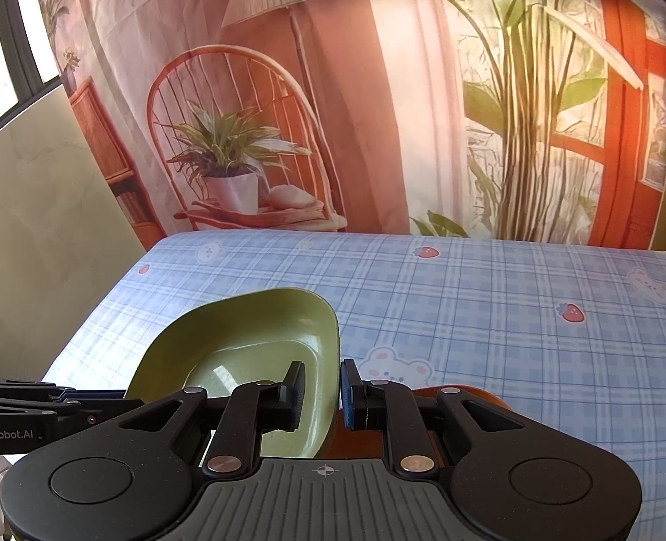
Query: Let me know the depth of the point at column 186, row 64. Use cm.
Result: 43.6
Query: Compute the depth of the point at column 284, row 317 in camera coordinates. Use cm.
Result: 19.0
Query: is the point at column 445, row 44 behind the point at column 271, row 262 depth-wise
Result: nope
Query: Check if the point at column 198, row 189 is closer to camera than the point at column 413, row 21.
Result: nope
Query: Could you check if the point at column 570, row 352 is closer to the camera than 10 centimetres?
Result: nope
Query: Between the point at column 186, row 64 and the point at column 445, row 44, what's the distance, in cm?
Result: 40.8
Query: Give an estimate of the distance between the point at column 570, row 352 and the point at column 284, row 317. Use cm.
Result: 24.5
